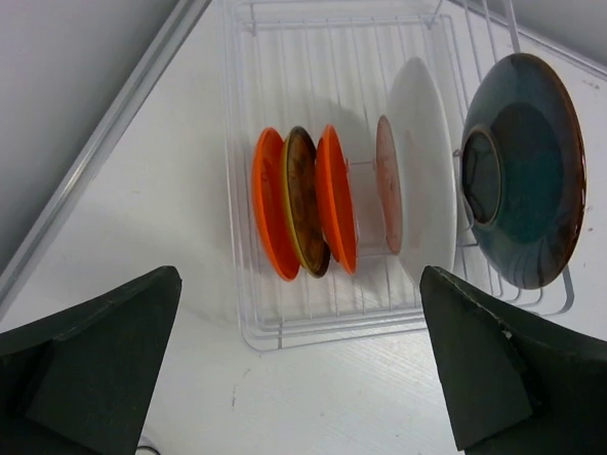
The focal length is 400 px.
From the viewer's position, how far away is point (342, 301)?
45.5 centimetres

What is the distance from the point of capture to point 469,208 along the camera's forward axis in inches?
15.78

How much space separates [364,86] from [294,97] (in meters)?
0.090

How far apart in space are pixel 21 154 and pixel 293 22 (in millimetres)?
366

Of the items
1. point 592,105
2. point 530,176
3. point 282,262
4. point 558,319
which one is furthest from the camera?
point 592,105

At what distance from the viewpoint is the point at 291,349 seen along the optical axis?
442 mm

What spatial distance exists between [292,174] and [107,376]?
25.9 cm

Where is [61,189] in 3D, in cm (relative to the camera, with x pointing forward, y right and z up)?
(50.0, -30.1, 4.8)

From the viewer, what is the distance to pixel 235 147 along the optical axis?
48.4cm

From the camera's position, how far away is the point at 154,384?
13.0 cm

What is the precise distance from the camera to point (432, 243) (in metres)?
0.276

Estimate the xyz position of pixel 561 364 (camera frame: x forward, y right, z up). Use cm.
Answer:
(6.4, 4.2, -2.3)

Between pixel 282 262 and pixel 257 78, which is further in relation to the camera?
pixel 257 78

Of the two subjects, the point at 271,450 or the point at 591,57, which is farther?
the point at 591,57

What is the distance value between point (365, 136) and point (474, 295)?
409 mm

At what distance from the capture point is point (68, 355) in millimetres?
85

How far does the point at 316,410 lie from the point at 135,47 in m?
0.511

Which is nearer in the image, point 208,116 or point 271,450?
point 271,450

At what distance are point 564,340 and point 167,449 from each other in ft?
1.455

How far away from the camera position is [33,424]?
75mm

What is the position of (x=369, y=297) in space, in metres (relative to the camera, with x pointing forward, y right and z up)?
(0.457, 0.076, -0.080)

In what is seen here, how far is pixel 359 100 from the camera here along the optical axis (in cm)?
50.2

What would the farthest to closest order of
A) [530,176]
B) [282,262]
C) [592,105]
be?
1. [592,105]
2. [282,262]
3. [530,176]
